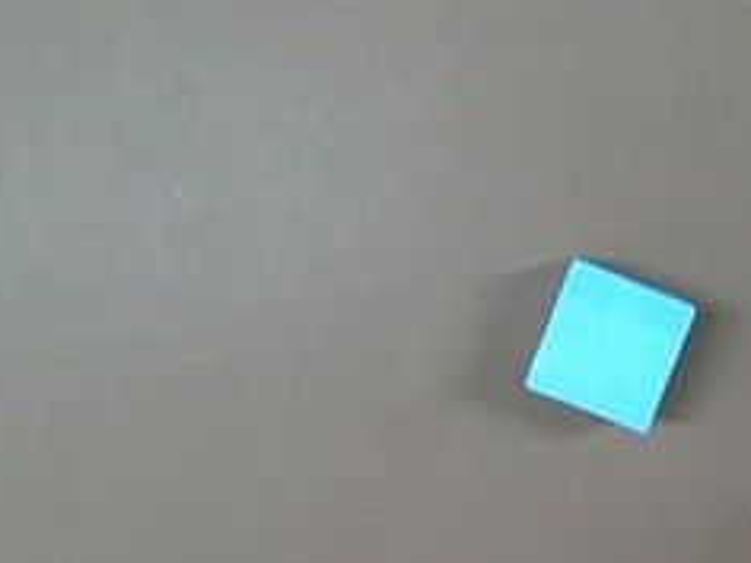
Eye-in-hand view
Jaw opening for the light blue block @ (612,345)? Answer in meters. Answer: 0.059 m
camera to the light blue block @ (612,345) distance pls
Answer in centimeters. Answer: 54.9 cm
